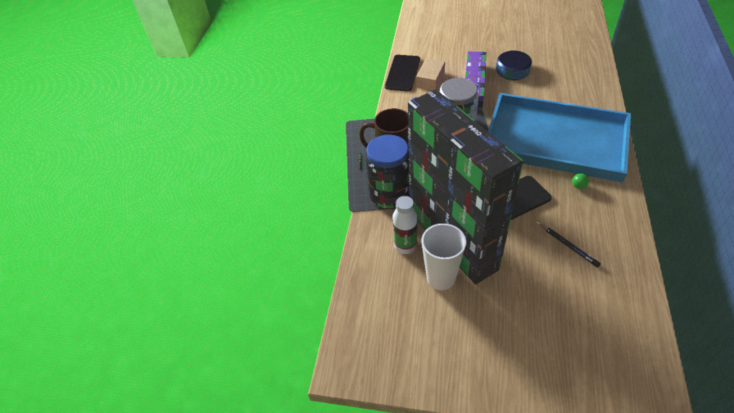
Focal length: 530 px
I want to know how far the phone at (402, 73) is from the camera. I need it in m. 1.35 meters.
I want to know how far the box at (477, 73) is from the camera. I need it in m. 1.28 meters.
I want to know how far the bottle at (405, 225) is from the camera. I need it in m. 0.93 meters.
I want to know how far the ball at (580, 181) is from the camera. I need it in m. 1.05 meters.
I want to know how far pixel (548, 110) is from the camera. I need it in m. 1.23 meters.
